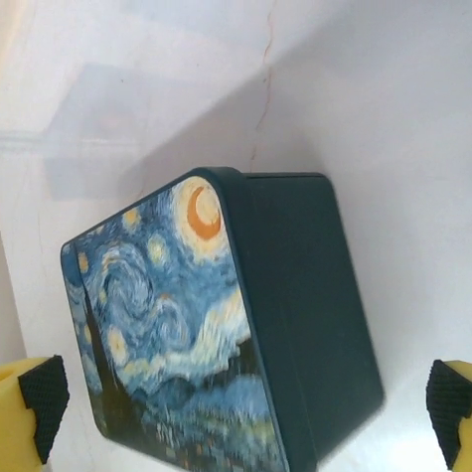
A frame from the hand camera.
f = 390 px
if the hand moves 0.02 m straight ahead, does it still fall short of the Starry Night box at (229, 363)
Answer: yes
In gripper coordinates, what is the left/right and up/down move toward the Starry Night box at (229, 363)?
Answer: 0.006 m to the left / 0.036 m down
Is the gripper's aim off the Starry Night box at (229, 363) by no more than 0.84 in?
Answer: no
